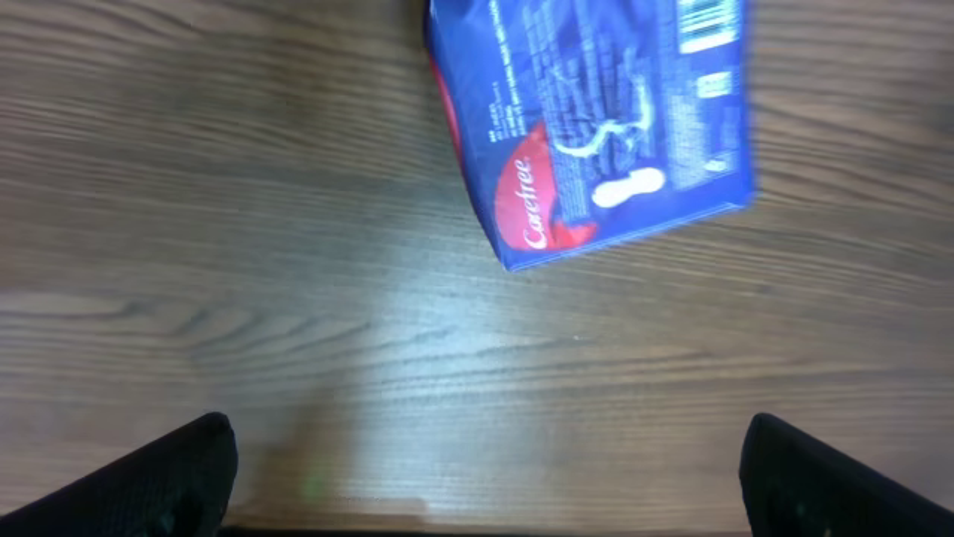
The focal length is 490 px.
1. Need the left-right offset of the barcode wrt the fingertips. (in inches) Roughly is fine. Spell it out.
Right: three inches
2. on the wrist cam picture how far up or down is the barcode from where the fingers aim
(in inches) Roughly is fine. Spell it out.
Up: three inches
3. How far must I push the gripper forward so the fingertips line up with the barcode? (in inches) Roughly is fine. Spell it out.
Five inches
